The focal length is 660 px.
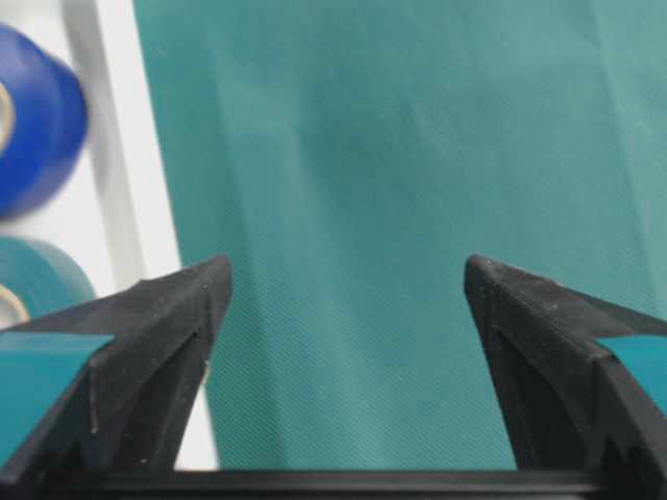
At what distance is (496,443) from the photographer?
223 millimetres

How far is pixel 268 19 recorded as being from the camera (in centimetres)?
24.3

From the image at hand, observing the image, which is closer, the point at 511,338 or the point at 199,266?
the point at 511,338

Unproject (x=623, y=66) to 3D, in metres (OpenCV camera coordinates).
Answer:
(0.101, -0.061, 0.222)

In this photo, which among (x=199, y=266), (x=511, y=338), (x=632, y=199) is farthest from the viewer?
(x=632, y=199)

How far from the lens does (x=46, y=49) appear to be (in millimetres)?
254

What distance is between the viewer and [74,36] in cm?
25.2

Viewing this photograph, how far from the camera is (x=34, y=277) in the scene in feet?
0.746

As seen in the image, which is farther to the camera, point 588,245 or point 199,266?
point 588,245

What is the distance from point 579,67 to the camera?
225 mm

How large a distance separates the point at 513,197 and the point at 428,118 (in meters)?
0.040

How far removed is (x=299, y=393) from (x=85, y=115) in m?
0.129

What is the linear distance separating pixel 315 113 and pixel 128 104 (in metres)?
0.070

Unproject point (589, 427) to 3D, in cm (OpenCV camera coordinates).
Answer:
(3.7, 2.5, 9.1)

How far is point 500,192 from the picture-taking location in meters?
0.227

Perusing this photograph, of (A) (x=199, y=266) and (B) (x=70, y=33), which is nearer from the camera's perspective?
(A) (x=199, y=266)

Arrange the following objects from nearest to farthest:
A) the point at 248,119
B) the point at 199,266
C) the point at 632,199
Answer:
the point at 199,266, the point at 632,199, the point at 248,119

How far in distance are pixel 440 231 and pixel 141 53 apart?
12.9cm

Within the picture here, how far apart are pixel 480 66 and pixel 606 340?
0.153 meters

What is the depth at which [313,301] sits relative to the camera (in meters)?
0.234

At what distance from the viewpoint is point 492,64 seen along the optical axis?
22.9 cm

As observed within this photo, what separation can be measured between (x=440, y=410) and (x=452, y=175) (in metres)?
0.081

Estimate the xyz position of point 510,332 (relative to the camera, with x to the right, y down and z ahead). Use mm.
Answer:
(36, 17, 127)
